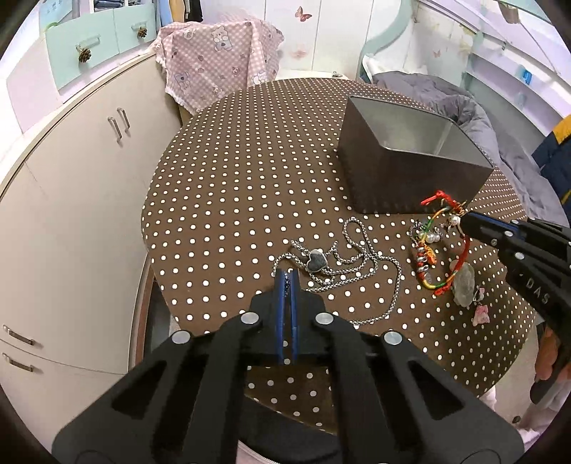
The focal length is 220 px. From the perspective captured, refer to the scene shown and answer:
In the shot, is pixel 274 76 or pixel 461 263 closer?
pixel 461 263

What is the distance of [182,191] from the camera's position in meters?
0.19

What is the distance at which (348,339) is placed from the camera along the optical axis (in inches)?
2.59

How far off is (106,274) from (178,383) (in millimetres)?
745

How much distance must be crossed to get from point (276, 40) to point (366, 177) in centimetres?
146.4

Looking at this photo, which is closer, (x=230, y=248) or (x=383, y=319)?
(x=383, y=319)

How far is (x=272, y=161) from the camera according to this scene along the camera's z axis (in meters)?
0.22

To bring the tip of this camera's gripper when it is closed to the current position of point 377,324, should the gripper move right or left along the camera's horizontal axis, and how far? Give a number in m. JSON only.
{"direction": "right", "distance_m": 0.060}

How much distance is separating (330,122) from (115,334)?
87.1 centimetres

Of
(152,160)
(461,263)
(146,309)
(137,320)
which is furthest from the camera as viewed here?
(152,160)

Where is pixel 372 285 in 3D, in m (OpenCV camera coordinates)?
(0.060, 0.045, 0.142)

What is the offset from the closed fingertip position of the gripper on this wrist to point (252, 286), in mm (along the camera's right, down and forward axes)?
(-22, 8, 8)

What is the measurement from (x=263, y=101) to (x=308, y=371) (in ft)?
1.11

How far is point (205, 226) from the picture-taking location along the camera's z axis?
0.542 ft

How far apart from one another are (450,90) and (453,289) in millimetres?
1703

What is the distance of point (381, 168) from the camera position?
14.0 cm

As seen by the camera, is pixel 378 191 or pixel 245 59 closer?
pixel 378 191

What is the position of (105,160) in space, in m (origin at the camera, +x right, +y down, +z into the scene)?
(-0.579, -0.194, 0.510)

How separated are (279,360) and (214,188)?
15.8 centimetres

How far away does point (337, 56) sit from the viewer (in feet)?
4.39

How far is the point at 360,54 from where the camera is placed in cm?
130.1

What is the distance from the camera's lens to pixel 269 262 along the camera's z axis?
0.15 m

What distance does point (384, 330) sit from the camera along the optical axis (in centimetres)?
12.2

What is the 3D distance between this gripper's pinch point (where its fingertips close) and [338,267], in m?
0.04

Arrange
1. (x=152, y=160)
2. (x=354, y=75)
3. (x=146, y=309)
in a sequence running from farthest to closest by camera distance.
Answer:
1. (x=354, y=75)
2. (x=152, y=160)
3. (x=146, y=309)

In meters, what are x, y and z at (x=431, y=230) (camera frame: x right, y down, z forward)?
(0.134, 0.009, 0.172)

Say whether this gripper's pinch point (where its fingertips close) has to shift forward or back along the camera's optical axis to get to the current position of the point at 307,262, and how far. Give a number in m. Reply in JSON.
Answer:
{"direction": "forward", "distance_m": 0.020}
